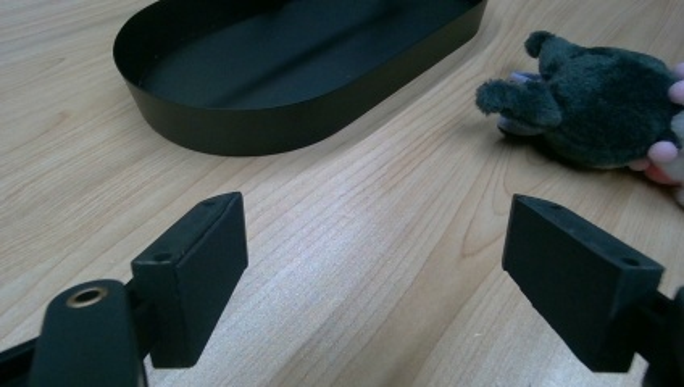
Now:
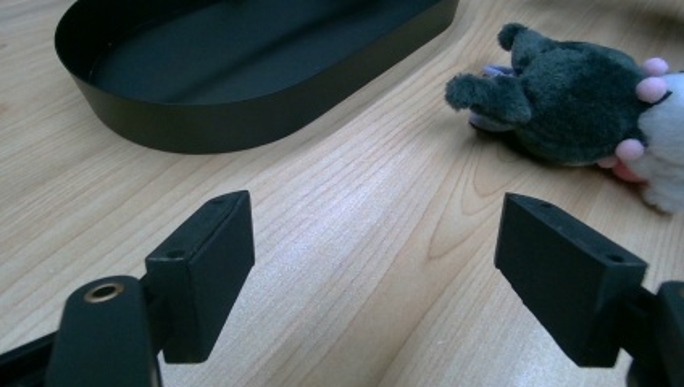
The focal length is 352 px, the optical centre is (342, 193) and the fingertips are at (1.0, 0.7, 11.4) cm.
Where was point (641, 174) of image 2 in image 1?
[674, 176]
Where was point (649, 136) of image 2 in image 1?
[682, 138]
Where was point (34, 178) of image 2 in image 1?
[94, 177]
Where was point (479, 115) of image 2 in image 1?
[509, 119]
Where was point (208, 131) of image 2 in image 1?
[251, 134]
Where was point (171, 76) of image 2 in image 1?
[212, 84]
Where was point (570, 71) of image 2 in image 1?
[600, 76]
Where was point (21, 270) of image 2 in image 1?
[86, 260]
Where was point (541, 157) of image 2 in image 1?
[571, 160]
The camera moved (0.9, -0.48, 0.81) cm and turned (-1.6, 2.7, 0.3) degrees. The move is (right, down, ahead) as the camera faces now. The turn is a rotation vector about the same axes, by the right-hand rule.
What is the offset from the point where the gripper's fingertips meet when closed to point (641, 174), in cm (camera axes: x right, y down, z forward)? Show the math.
Same point in image 1: (674, 176)
Lens distortion: small
With the camera's turn undone = (674, 176) rotated by (1.6, -2.7, -0.3) degrees = (644, 165)
Disparity in y = 165 − 174 = -9 px, too small to triangulate
Depth by eye ≈ 16.7 cm
Right of the camera ≈ 14.4 cm
Down from the camera ≈ -0.9 cm
From the fingertips = (right, down, depth) − fingertips = (14.4, -0.9, 16.7) − (1.0, 0.7, 11.4) = (13.4, -1.6, 5.3) cm
Between the fingers? no
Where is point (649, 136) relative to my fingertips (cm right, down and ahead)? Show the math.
Same point in image 1: (682, 138)
Lens distortion: small
With the camera's turn undone = (682, 138) rotated by (1.6, -2.7, -0.3) degrees = (652, 129)
Disparity in y = 129 − 136 = -7 px, too small to triangulate
Depth by eye ≈ 15.6 cm
Right of the camera ≈ 13.8 cm
Down from the camera ≈ -2.6 cm
From the fingertips = (right, down, depth) − fingertips = (13.8, -2.6, 15.6) − (1.0, 0.7, 11.4) = (12.8, -3.3, 4.2) cm
Between the fingers? no
